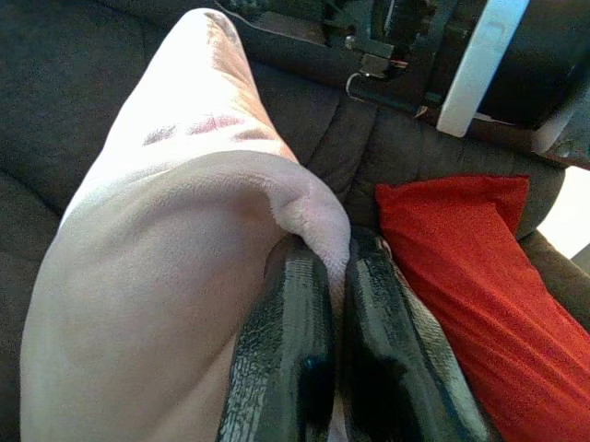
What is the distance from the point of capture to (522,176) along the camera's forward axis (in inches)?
35.48

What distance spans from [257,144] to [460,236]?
684 mm

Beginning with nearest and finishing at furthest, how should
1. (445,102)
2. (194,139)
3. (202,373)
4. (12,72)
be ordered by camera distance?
(202,373) → (445,102) → (194,139) → (12,72)

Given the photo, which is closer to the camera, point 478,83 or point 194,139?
point 478,83

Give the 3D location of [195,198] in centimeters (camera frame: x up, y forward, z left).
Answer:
(0.6, 9.4, 2.6)

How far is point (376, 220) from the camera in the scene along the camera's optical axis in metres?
0.79

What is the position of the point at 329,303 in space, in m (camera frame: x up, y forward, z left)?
(-0.015, 0.068, -0.006)

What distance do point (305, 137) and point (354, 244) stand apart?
57.4 cm

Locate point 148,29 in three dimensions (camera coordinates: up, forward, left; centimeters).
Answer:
(24.9, 48.5, 19.6)

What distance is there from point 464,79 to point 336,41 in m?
0.05

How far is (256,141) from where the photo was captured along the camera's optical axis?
0.17 m

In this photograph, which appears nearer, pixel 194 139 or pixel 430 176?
pixel 194 139

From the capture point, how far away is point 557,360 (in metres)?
0.64

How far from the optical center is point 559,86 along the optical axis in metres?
0.11

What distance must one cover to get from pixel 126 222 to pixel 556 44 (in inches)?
5.03

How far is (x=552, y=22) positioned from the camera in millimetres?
100

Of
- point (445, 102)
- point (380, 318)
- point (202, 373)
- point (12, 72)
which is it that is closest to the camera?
point (380, 318)

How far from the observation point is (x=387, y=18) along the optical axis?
0.12 m

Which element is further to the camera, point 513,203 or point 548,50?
point 513,203

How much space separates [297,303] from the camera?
6.4cm

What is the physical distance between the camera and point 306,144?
64.1 centimetres

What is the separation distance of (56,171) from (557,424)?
78.7 centimetres

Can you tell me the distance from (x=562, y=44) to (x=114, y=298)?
140 mm
